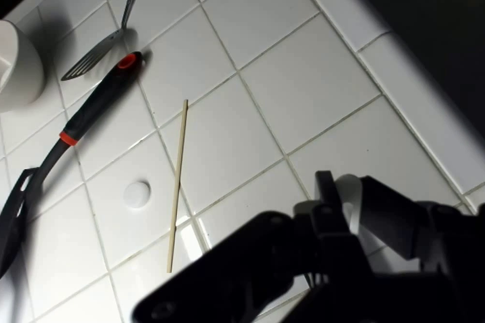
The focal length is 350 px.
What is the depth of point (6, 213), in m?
0.411
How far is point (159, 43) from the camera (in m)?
0.428
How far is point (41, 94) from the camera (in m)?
0.489
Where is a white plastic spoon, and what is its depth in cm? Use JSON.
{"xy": [351, 186], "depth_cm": 14.9}
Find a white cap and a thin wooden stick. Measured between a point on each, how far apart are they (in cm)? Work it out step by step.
White cap: pixel (137, 194), depth ≈ 38.0 cm
Thin wooden stick: pixel (177, 183), depth ≈ 36.6 cm
Gap across the image ≈ 5.0 cm
Depth gap = 38.0 - 36.6 = 1.4 cm
Distance = √(gap across the image² + depth gap²) = √(5.0² + 1.4²) = 5.2 cm
